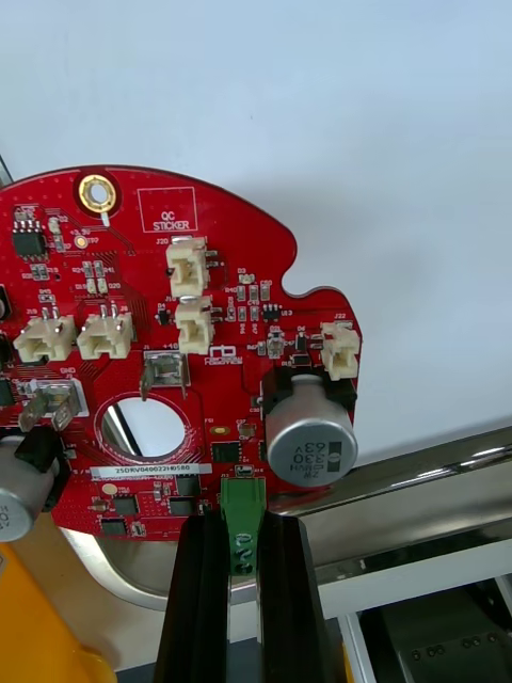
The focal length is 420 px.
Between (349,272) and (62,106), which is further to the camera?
(349,272)

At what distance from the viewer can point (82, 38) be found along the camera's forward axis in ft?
0.369

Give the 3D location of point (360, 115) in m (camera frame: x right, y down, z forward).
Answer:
(0.035, -0.065, 0.126)

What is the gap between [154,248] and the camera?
8.6 centimetres

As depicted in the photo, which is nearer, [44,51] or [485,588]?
[44,51]

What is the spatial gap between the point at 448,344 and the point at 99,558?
156 mm

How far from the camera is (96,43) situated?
113 millimetres

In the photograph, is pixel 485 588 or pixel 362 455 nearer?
pixel 362 455

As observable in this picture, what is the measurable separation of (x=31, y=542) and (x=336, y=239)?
0.181 m

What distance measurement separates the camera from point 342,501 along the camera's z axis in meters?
0.177

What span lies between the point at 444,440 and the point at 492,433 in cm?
2.0

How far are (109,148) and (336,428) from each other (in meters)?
0.102

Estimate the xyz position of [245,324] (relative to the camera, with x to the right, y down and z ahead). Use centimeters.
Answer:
(0.0, -0.1, 9.5)

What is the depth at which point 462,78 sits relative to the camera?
0.409 feet

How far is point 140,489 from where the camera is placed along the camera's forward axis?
11.2 centimetres

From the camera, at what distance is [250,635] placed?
21.7 cm

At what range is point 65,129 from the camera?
12.1cm

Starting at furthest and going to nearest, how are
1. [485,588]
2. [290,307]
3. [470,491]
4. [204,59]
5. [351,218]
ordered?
[485,588], [470,491], [351,218], [204,59], [290,307]

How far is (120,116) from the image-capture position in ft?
0.396

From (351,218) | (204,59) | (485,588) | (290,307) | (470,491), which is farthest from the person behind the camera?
(485,588)

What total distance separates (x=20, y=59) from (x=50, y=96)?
0.011 metres

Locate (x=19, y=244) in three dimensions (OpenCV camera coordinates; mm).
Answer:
(-46, -18, 85)

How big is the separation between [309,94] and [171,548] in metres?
0.178
